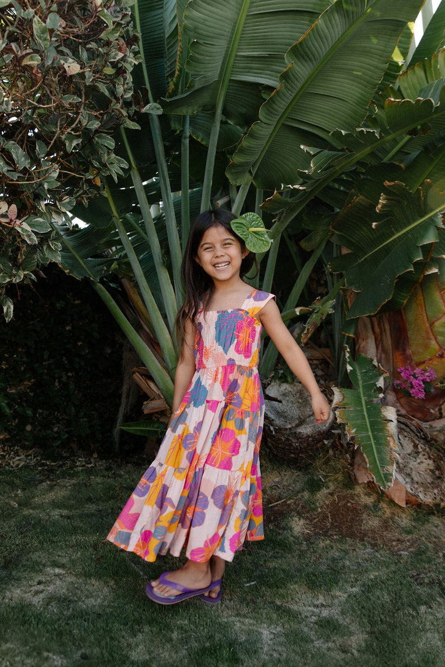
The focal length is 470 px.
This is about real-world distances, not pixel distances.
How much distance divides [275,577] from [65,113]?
2.09 meters

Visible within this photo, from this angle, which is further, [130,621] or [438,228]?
[438,228]

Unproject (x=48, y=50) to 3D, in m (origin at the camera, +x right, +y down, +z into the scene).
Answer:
(-0.55, -0.90, 1.51)

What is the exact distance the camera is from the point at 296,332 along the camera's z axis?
3.16 metres

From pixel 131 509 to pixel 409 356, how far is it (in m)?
1.79

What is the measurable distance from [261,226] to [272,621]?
5.05 feet

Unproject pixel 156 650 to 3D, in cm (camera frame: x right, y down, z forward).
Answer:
(-22, 104, 156)

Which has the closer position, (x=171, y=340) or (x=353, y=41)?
(x=353, y=41)

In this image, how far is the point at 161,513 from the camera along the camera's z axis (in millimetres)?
1797

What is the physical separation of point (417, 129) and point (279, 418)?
66.5 inches

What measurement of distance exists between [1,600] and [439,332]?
7.98ft

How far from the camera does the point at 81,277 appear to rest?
283 centimetres

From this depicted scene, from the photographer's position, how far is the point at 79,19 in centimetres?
169

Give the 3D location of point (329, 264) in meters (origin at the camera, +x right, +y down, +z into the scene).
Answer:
(0.61, -0.40, 2.73)

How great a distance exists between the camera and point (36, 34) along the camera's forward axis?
1.43m

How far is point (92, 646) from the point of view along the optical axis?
5.03 feet

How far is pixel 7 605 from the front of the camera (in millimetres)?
1694

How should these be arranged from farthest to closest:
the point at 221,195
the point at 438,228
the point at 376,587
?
1. the point at 221,195
2. the point at 438,228
3. the point at 376,587

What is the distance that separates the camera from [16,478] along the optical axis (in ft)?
9.68

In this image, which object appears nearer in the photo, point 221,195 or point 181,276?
point 181,276

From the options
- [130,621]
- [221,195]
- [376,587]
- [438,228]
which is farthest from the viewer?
[221,195]

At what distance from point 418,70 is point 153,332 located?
6.99ft

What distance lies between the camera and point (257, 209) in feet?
9.89
